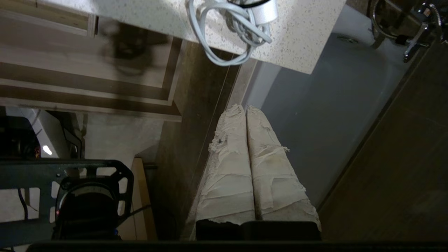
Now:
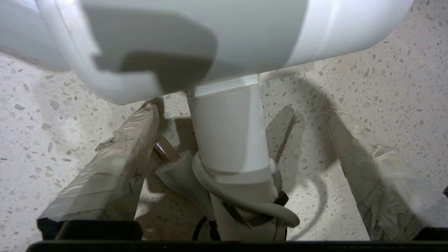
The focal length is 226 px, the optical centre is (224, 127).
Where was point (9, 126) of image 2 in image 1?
out of view
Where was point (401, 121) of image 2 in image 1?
out of view
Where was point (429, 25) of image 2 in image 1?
out of view
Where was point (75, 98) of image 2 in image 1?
out of view
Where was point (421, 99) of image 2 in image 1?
out of view
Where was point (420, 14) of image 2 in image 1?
out of view
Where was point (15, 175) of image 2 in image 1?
out of view
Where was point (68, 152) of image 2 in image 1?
out of view
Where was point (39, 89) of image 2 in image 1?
out of view
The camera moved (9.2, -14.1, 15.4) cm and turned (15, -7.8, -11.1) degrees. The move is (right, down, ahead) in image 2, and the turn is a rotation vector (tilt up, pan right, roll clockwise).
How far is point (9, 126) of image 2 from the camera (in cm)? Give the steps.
Same point in image 1: out of view, so can't triangulate
Depth by eye: about 12.3 cm
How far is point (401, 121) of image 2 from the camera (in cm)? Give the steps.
Same point in image 1: out of view, so can't triangulate
Depth by eye: about 18.5 cm
